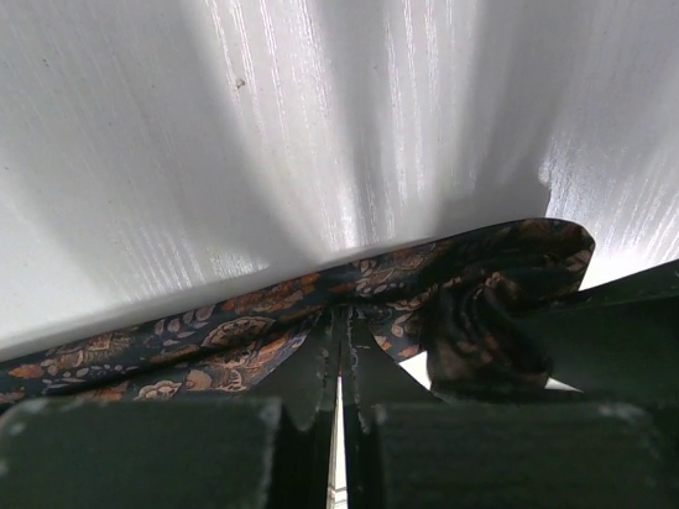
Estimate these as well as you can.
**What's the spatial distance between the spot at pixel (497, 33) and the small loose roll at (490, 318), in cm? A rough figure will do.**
8 cm

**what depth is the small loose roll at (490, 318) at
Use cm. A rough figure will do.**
14 cm

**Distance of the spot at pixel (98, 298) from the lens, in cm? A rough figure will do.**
12 cm

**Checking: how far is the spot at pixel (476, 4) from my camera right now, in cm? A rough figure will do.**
9 cm

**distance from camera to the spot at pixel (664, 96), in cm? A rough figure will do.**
12 cm

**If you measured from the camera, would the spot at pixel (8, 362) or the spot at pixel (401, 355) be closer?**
The spot at pixel (8, 362)

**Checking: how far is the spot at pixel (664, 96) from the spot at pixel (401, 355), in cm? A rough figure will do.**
10 cm

